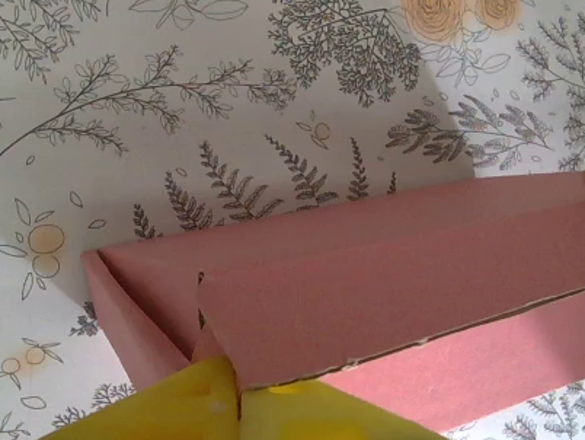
What depth does the camera see the spot at column 315, row 405 at?
a: 76 millimetres
b: 149 millimetres
c: 39 millimetres
d: 290 millimetres
a
Of the spot at column 239, row 228 and the spot at column 211, row 383, which sits deeper in the scene?
a: the spot at column 239, row 228
b: the spot at column 211, row 383
a
Looking at this photo, what's the depth of the spot at column 447, row 251?
a: 58 millimetres
b: 124 millimetres
b
